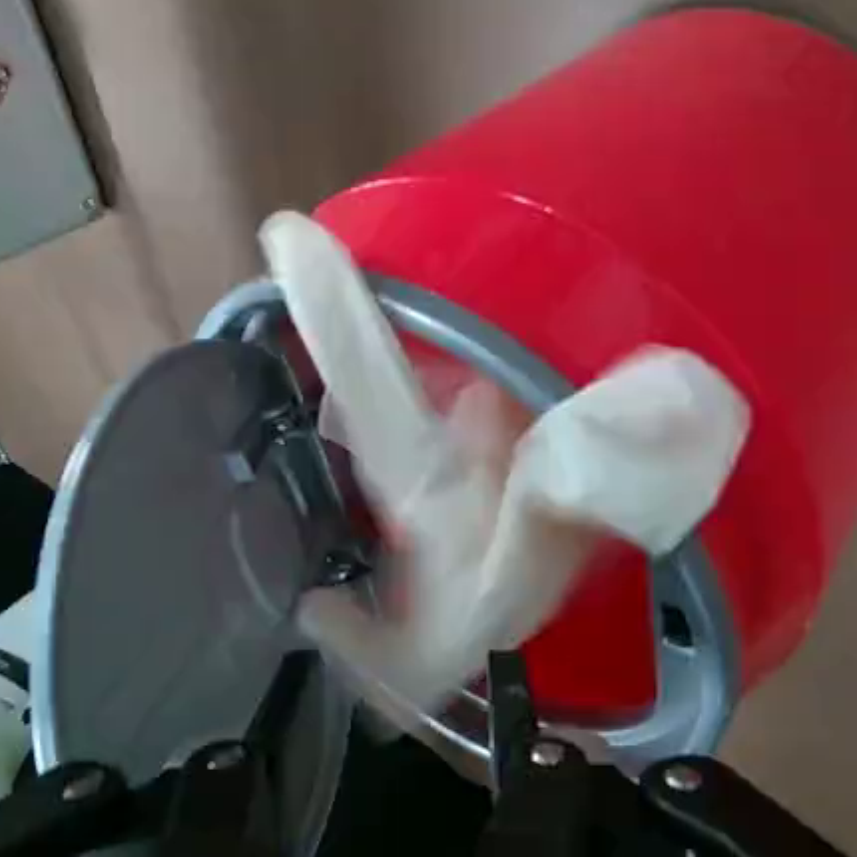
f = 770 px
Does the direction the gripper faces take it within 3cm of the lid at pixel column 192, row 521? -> Nope.
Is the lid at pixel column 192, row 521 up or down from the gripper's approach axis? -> Up.
